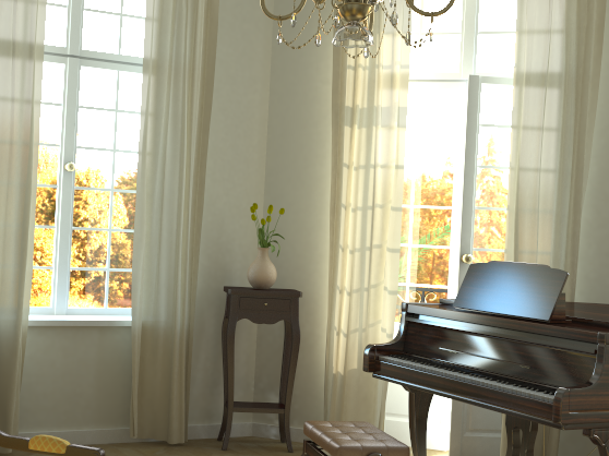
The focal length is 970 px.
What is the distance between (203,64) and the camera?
6.80 metres

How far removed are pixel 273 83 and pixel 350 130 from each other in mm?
757

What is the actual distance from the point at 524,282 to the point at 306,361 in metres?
2.39

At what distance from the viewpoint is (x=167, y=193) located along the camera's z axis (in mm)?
6636

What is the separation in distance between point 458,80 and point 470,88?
39 cm

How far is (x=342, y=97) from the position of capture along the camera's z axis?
22.8 feet

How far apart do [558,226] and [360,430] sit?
7.90 feet

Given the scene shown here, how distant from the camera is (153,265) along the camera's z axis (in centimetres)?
664

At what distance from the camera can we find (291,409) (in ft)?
23.5

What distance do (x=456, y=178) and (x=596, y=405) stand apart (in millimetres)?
2961

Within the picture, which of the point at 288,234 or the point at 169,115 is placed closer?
the point at 169,115

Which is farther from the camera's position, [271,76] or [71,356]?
[271,76]

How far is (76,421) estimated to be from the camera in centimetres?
651

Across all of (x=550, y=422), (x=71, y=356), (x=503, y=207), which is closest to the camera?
(x=550, y=422)

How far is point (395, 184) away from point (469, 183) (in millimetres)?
516

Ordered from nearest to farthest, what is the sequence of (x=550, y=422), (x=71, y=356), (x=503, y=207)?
(x=550, y=422)
(x=71, y=356)
(x=503, y=207)

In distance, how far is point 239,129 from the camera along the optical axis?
280 inches

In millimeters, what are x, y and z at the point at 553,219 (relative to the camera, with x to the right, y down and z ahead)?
(1642, -55, 6627)

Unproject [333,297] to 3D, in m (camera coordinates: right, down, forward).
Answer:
(0.20, 0.49, 6.98)

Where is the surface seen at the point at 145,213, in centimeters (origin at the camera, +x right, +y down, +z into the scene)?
(-109, -10, 657)

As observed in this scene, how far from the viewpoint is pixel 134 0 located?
275 inches

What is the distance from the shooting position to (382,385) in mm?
6848

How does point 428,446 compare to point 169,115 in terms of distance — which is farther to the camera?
point 428,446
